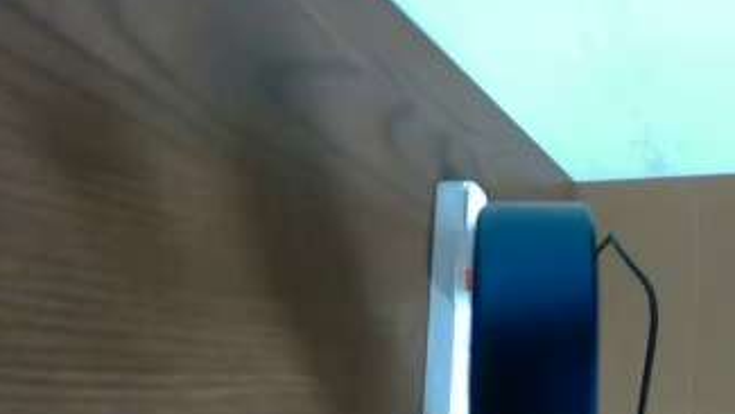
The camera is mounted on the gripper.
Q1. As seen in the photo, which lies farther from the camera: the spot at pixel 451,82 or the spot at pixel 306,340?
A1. spot at pixel 451,82

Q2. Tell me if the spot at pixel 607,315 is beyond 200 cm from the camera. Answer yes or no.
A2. No

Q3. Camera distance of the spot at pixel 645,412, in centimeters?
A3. 88

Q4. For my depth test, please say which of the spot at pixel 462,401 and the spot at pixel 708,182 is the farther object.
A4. spot at pixel 708,182

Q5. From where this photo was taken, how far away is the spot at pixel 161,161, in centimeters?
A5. 35

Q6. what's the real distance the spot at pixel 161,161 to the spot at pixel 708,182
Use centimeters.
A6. 77

